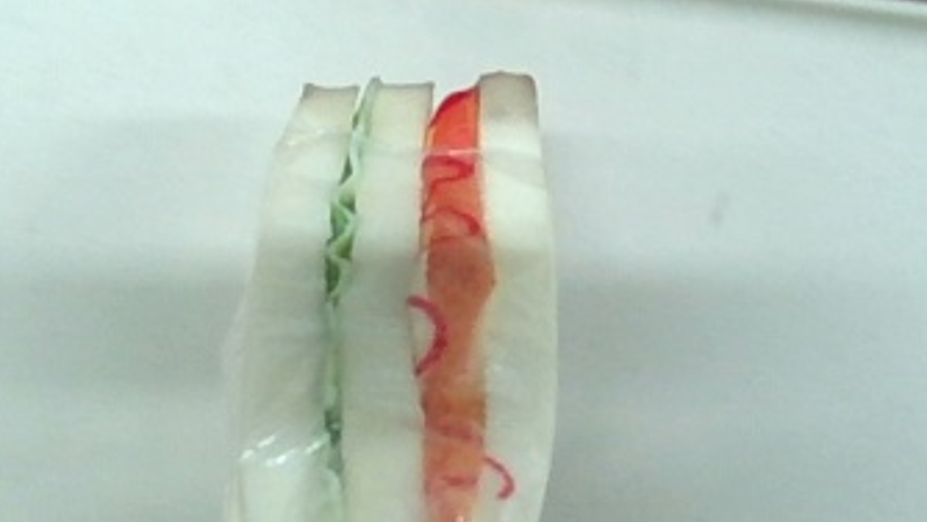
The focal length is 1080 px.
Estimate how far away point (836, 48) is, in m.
0.27
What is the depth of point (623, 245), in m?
0.27
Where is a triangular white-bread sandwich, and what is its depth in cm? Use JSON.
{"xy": [389, 362], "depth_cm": 13.5}
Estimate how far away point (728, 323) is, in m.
0.28
